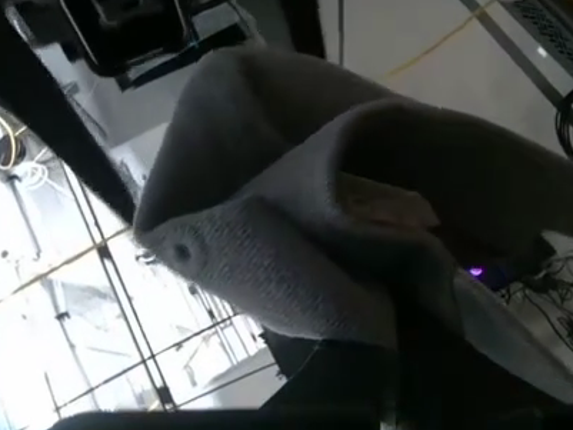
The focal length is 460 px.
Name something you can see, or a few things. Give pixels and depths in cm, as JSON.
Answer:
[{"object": "cloth", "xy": [342, 235], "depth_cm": 8.8}]

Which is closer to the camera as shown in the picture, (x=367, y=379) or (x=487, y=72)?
(x=367, y=379)

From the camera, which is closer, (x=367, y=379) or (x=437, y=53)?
(x=367, y=379)

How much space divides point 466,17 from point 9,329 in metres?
2.981

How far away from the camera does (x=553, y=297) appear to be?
243.3cm

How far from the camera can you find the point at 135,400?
3287 mm

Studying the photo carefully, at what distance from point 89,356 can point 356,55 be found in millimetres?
2964

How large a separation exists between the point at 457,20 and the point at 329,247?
93.88 inches

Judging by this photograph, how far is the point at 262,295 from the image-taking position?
89 mm

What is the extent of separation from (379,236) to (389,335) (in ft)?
0.062

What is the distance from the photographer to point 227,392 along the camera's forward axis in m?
3.314

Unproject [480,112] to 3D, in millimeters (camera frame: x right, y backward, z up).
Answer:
(1004, -2314, 532)

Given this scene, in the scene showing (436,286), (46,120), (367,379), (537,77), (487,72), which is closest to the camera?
(367,379)

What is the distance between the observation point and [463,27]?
2113 mm

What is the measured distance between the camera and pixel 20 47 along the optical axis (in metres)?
0.118

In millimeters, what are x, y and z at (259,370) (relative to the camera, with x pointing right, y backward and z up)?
(-192, -3384, -1138)

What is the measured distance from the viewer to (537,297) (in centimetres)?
259.5

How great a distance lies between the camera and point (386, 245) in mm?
89
